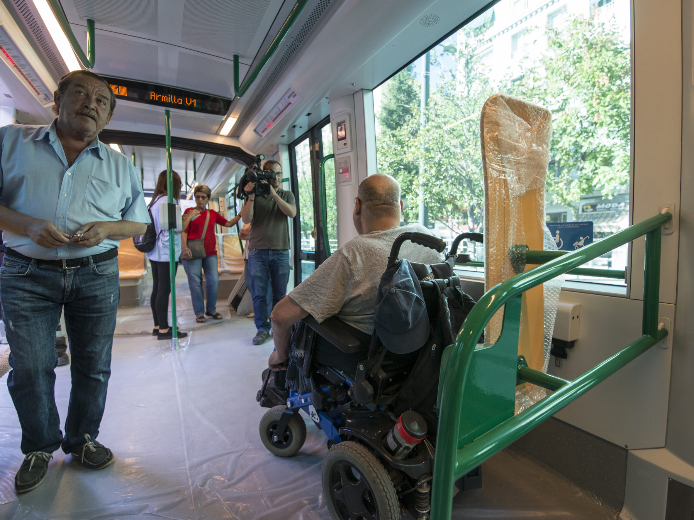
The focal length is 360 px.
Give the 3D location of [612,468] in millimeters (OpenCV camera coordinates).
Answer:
(941, 737, 1247)

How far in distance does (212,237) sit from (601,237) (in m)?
3.70

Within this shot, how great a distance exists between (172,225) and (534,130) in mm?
2736

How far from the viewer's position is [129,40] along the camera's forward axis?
2720 mm

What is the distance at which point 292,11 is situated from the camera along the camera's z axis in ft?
6.74

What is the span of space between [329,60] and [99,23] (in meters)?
1.63

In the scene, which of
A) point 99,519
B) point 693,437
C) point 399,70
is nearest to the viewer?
point 693,437

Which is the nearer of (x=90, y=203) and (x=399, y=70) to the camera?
(x=90, y=203)

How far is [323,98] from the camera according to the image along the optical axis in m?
2.83

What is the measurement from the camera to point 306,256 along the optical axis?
4434 millimetres

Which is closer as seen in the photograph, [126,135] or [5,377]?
[5,377]

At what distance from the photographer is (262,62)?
2.57m

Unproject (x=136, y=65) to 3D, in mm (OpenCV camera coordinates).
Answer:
(-1784, -1659, 3104)

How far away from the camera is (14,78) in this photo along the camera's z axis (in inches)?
100

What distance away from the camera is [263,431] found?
5.33 feet

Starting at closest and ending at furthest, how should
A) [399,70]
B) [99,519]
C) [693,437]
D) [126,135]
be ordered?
[693,437]
[99,519]
[399,70]
[126,135]

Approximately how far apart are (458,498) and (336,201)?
7.33 feet

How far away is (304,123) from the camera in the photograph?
3.56 m

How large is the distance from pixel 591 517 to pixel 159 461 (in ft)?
5.59

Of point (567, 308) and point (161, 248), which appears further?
point (161, 248)

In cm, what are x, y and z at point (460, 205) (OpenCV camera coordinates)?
(72, -35, 226)

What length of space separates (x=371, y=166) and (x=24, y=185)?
2051mm

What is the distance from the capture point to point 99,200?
145 centimetres
